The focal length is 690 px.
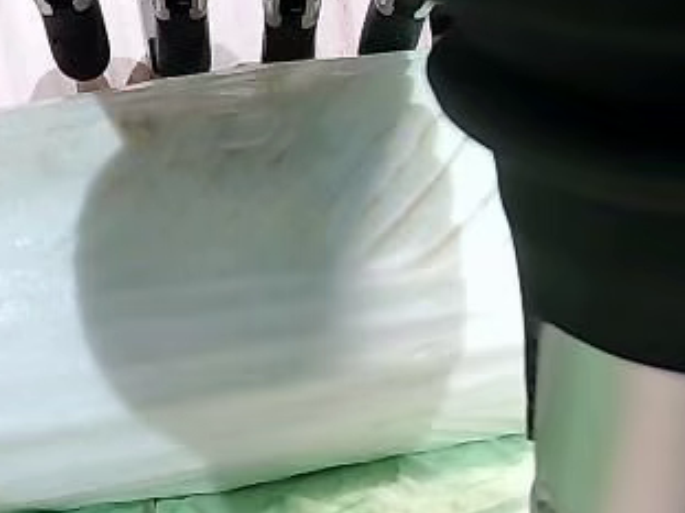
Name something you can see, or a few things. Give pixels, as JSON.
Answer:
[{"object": "pale cabbage stem", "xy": [69, 309]}]

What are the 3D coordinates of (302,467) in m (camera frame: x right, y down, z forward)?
(-0.008, 0.041, 0.134)

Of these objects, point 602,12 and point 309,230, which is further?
point 309,230

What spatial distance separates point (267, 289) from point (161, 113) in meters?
0.035

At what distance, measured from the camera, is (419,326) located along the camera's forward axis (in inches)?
4.91

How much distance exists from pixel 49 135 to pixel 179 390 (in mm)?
50

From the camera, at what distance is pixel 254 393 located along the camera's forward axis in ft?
0.396

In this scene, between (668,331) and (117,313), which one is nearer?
(668,331)

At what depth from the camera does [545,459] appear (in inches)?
3.57

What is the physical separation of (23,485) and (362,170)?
82 millimetres

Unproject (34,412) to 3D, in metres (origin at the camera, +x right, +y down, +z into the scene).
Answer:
(-0.053, 0.027, 0.113)

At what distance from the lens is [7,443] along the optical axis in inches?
4.43

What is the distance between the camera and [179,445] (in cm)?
12.1

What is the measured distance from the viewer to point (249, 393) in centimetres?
12.0

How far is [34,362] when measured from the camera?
112mm

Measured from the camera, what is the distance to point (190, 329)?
0.116 m

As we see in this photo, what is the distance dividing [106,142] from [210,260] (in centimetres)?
2.7

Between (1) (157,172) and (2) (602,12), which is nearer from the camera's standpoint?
(2) (602,12)
